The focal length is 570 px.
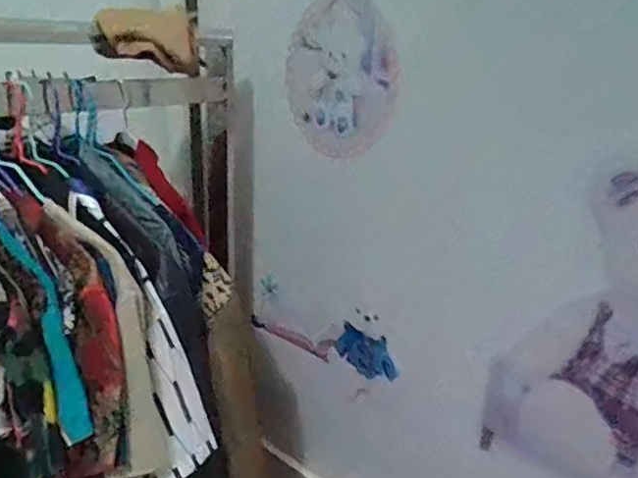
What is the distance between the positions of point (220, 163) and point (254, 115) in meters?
0.15

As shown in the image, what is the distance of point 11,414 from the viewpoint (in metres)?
0.62

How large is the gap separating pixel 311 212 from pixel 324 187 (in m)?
0.07

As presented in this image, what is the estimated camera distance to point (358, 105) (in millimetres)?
1040

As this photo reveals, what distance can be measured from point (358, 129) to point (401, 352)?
0.42 meters

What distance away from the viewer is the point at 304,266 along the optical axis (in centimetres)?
119.3

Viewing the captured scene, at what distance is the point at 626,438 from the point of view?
760mm

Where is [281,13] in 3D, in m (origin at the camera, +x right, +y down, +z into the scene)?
(-0.076, -0.451, 1.132)

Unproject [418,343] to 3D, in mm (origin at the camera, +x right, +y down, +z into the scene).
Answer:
(173, 181, 992)

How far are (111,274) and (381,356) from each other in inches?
22.66

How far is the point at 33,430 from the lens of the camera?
2.041ft

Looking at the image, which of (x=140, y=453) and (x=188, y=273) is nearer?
(x=140, y=453)

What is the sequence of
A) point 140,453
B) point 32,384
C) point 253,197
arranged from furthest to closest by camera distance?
1. point 253,197
2. point 140,453
3. point 32,384

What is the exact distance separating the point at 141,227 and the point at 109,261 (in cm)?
11.8

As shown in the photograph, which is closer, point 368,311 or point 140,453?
point 140,453

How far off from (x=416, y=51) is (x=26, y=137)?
59.4 cm

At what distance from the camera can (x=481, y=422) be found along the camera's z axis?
0.93 meters

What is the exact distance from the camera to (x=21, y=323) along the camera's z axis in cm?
61.3

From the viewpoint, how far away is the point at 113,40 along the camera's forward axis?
0.84 meters

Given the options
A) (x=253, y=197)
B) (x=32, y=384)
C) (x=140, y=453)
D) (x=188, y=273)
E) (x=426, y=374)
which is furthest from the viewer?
(x=253, y=197)

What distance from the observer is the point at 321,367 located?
3.862ft

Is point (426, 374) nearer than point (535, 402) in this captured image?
No

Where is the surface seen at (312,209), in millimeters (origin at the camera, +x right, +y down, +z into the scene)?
(-13, -60, 1148)
